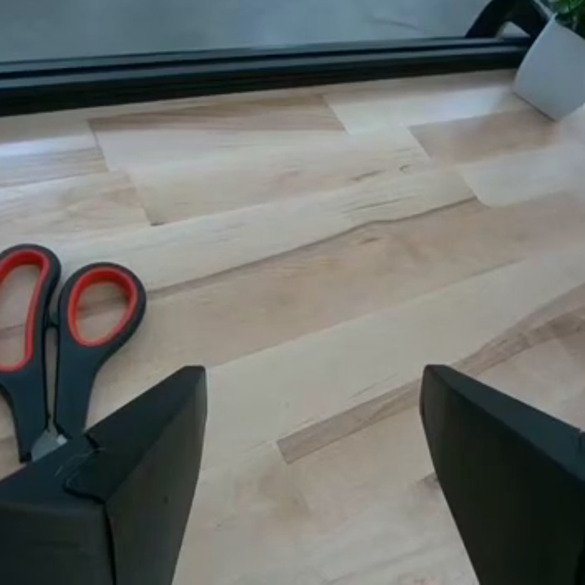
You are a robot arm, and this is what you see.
> Could you work out the 3D offset from the gripper's fingertips to the red-and-black scissors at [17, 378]? Three numbers please, in inches, along the camera axes: x right, y down, z forward.
(-4.5, 0.7, 4.4)
